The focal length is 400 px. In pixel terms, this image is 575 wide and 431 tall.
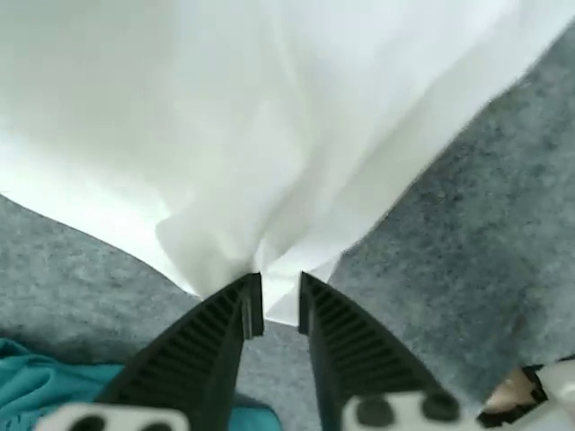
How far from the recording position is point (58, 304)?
161 mm

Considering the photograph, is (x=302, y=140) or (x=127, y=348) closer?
(x=302, y=140)

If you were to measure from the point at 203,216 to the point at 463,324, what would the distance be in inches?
5.16

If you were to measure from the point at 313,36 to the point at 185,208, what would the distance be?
0.07m

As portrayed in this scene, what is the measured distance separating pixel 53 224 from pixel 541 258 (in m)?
0.20

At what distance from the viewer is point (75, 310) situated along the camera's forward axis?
163mm

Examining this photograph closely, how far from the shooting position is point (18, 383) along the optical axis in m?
0.16

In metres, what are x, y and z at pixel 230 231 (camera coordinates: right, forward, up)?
(-0.020, 0.143, -0.005)

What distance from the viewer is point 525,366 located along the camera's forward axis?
8.17 inches

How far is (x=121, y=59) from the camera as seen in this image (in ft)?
0.40

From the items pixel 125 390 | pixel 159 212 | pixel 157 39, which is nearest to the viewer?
pixel 125 390

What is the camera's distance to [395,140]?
0.474 ft

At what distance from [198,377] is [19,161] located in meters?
0.10

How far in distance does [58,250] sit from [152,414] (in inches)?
3.95

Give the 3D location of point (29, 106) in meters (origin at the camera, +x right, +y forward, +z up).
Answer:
(-0.080, 0.126, 0.034)

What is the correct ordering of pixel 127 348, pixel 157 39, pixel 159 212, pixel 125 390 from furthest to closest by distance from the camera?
pixel 127 348 → pixel 159 212 → pixel 157 39 → pixel 125 390

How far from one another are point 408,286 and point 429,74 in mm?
88

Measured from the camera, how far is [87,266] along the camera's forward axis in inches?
6.08

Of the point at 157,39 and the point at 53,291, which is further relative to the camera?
the point at 53,291

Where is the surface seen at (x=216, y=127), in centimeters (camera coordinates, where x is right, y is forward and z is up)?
(-2.3, 13.5, 3.0)

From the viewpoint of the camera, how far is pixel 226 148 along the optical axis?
0.14 metres

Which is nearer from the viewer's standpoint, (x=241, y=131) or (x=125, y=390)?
(x=125, y=390)

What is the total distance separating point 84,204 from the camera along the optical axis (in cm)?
14.3
